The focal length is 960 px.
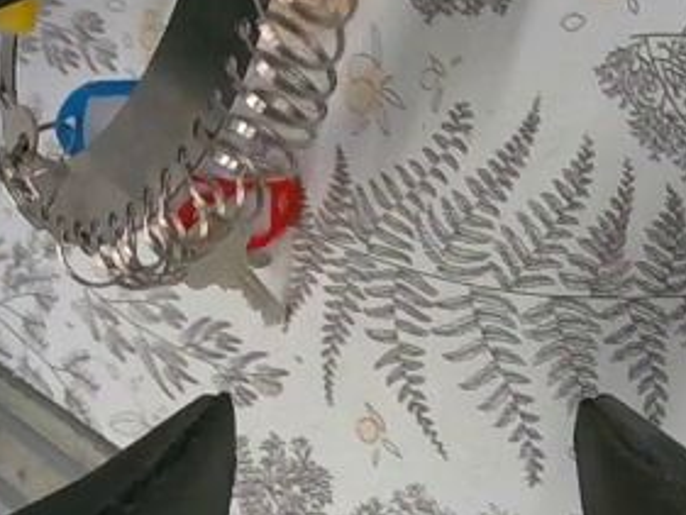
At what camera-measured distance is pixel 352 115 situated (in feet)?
0.95

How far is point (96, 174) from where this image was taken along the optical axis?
22.8 cm

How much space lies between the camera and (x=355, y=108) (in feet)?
0.94

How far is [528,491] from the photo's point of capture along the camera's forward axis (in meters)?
0.25

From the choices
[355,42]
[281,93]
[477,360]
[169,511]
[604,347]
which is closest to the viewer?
[169,511]

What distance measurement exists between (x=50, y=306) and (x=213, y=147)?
8.24 inches

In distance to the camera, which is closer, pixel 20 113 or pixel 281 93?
pixel 281 93

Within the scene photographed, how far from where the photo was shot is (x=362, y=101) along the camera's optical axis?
287mm

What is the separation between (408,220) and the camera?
276 mm

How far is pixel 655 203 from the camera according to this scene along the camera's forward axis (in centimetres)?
23.1

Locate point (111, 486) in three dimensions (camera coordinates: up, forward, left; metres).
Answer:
(-0.025, 0.105, 0.025)

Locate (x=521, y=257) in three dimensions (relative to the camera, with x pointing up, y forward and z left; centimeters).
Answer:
(0.0, 25.4, -4.8)

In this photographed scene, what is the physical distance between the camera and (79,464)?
1.221 feet

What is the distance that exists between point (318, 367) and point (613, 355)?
0.320 ft

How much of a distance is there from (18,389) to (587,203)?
0.26 m

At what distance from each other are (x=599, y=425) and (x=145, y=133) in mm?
122

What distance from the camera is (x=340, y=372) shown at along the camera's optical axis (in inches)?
11.51

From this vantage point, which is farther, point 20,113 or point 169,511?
point 20,113

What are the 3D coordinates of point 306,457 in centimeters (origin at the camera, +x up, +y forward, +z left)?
(-6.3, 30.1, 1.1)

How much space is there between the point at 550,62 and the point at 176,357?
16.7 centimetres

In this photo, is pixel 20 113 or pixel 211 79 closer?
pixel 211 79

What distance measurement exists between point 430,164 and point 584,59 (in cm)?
5.3

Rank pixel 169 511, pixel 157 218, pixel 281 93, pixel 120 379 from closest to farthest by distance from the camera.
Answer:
pixel 169 511 < pixel 281 93 < pixel 157 218 < pixel 120 379
